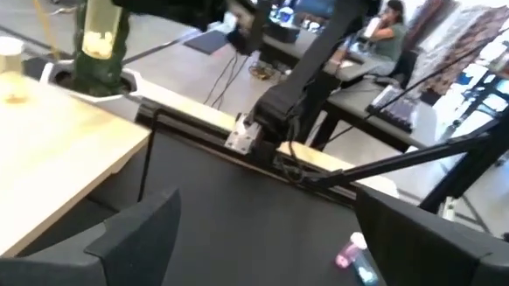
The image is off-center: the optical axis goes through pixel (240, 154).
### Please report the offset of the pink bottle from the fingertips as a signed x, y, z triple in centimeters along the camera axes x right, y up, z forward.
[16.7, -12.3, 32.3]

